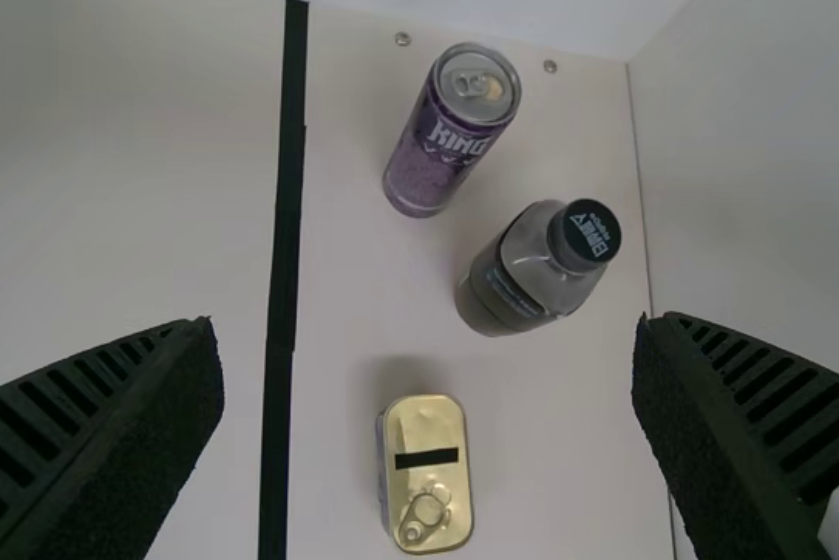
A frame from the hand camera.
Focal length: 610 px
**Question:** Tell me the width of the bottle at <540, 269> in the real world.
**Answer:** 6.4 centimeters

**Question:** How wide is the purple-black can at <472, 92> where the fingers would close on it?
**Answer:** I'd say 5.3 centimeters.

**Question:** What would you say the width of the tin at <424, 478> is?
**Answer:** My estimate is 5.8 centimeters.

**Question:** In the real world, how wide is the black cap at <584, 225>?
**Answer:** Around 4.1 centimeters, I'd say.

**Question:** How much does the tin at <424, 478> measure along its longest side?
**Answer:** Roughly 9.8 centimeters.

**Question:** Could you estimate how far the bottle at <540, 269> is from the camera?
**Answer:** Approximately 36.1 centimeters.

